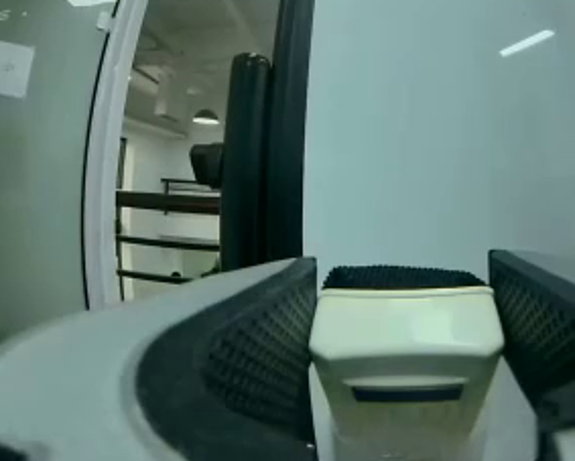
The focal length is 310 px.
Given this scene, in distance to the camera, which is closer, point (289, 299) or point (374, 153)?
point (289, 299)

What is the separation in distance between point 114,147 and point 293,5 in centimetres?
163.3

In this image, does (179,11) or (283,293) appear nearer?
(283,293)

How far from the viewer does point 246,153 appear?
0.151 meters

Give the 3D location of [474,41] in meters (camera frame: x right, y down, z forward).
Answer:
(0.117, -0.118, 0.145)

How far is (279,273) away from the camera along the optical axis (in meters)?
0.093

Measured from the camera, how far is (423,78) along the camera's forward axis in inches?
5.97

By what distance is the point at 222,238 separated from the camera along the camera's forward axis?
16.0 centimetres

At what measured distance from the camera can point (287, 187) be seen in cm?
16.1

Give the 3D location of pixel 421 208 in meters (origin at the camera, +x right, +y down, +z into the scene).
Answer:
(0.074, -0.010, 0.165)

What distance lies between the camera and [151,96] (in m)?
4.268

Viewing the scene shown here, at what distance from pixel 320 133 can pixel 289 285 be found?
9.8 centimetres

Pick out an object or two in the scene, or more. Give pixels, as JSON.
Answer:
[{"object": "eraser", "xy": [399, 409]}]

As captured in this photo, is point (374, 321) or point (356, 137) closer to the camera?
point (374, 321)

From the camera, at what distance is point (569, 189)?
0.162m

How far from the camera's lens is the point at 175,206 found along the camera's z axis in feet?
5.335

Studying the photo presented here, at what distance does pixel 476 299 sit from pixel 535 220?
0.467 feet

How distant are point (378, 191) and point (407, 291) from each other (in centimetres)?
8.9
